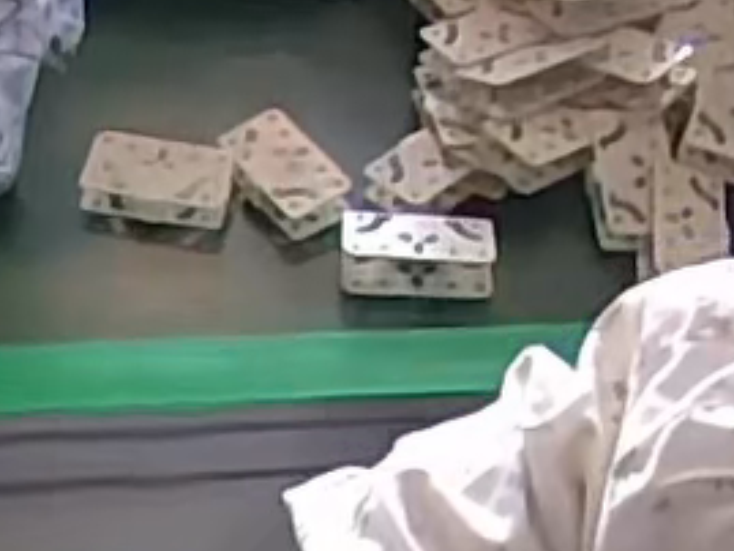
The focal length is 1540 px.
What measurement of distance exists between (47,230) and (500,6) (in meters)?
0.295

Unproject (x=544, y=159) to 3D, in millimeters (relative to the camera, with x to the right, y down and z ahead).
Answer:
(97, -63, 844)

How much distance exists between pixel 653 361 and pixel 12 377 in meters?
0.423

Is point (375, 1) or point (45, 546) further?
point (375, 1)

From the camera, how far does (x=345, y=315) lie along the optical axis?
784 millimetres

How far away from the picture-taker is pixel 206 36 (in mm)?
953

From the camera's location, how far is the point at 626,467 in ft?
1.256

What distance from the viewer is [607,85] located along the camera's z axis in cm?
86.0

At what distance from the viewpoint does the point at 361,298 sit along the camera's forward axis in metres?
0.801

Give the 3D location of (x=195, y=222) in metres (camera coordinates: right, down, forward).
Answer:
(-0.094, -0.029, 0.838)

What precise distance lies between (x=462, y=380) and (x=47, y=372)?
0.664 ft

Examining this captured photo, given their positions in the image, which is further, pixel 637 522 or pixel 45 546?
pixel 45 546

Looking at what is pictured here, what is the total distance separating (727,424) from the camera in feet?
1.198

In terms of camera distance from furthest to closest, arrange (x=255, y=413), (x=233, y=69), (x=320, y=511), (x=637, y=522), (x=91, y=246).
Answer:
(x=233, y=69), (x=91, y=246), (x=255, y=413), (x=320, y=511), (x=637, y=522)

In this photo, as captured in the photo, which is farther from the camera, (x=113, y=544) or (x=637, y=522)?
(x=113, y=544)

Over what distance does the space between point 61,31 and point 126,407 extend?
0.725 feet

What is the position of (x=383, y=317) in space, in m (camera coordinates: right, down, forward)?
(0.008, 0.021, 0.788)

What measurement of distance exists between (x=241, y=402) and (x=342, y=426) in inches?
2.10

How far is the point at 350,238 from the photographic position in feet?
2.662

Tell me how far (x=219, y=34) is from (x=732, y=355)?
2.065ft

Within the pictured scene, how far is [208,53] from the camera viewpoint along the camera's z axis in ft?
3.119

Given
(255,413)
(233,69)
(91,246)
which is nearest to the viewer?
(255,413)

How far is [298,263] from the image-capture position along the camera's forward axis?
835 millimetres
